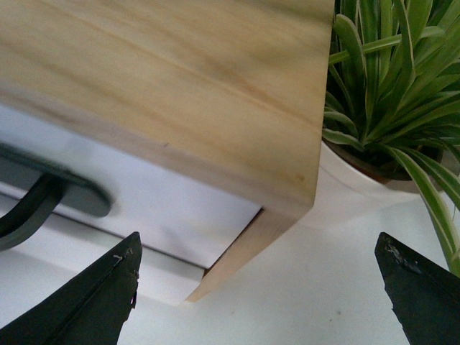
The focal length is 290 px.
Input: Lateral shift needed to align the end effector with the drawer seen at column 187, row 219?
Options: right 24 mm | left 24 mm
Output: left 24 mm
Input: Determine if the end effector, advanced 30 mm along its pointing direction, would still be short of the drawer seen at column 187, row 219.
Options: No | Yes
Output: No
